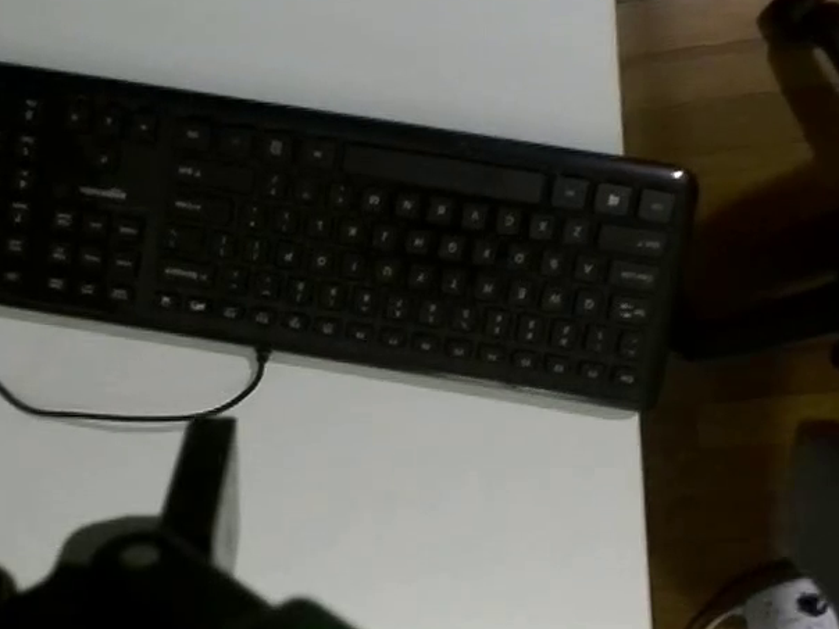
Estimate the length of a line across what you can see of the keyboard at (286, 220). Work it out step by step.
True size ≈ 13.6 cm
Edge pixels: (266, 346), (305, 109)
Apparent size = √((305 - 266)² + (346 - 109)²) = 240 px
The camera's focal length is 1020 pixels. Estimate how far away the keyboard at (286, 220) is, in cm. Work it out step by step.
Depth = focal length · true size / apparent size = 1020 · 13.6 / 240 = 57.8 cm
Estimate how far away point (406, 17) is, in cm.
56.3
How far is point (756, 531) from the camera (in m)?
1.367
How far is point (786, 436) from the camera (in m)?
1.337
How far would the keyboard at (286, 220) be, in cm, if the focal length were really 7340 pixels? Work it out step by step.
Depth = focal length · true size / apparent size = 7340 · 13.6 / 240 = 415.9 cm
